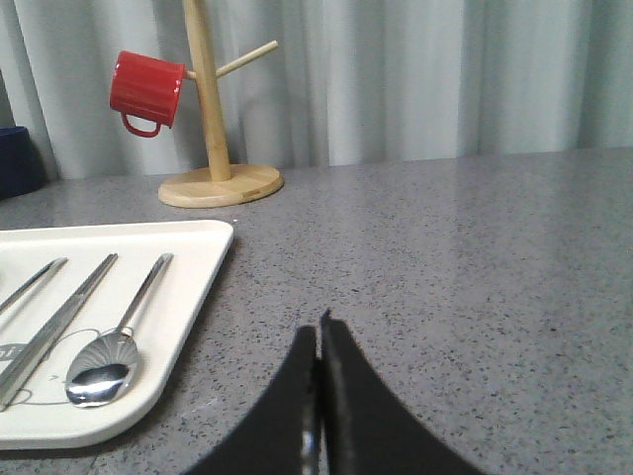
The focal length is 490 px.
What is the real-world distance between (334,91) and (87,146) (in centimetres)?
36.0

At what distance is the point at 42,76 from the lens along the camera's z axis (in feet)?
2.140

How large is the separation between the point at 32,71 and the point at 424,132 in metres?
0.531

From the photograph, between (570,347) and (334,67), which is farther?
(334,67)

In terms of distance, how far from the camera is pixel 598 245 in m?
0.385

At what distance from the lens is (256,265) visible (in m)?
0.395

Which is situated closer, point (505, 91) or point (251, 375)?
point (251, 375)

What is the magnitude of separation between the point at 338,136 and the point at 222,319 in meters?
0.393

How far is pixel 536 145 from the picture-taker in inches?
25.89

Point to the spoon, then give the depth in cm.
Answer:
(112,350), 27.8 cm

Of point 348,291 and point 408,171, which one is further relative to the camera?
point 408,171

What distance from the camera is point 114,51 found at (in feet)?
2.119

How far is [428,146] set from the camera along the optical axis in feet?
2.182

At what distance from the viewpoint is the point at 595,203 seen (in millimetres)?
470

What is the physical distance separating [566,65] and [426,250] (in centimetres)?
37.8

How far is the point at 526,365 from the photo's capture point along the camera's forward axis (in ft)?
0.852

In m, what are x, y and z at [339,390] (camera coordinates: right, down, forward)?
(0.004, 0.028, 0.083)

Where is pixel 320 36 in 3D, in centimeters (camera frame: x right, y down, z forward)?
(1.0, -23.9, 61.6)
